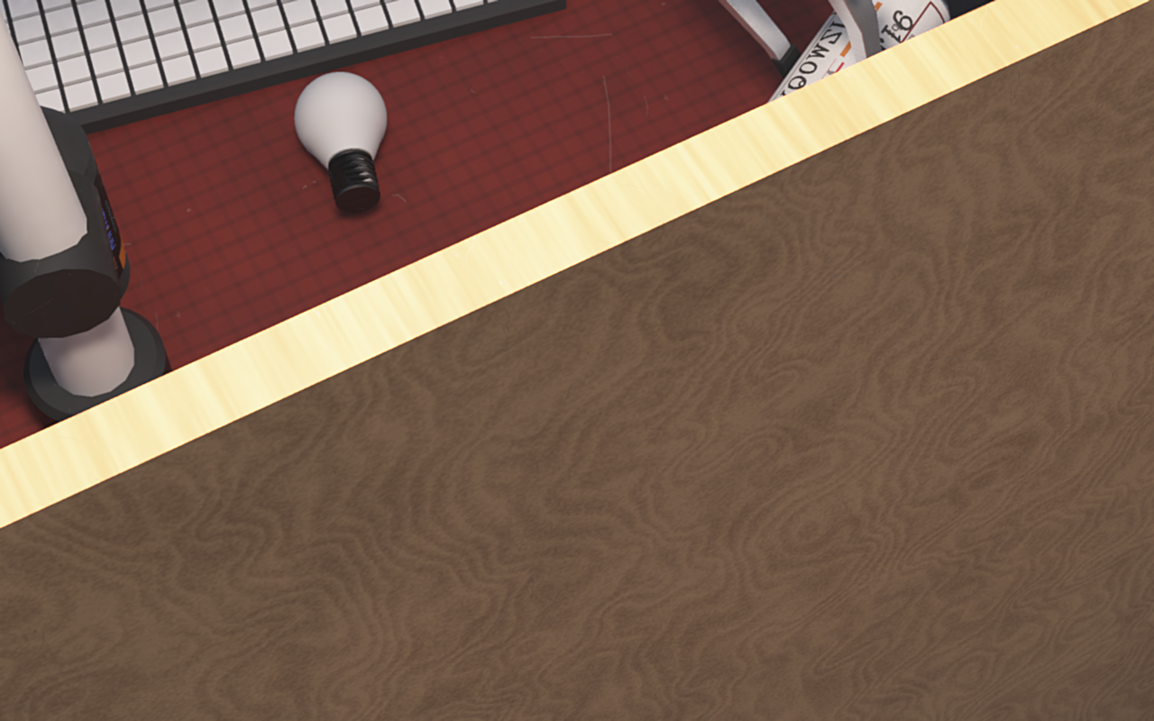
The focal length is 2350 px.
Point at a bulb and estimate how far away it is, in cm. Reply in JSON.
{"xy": [343, 135], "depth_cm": 128.2}
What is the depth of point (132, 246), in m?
1.298
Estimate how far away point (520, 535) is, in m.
0.702
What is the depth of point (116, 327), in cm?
118.1
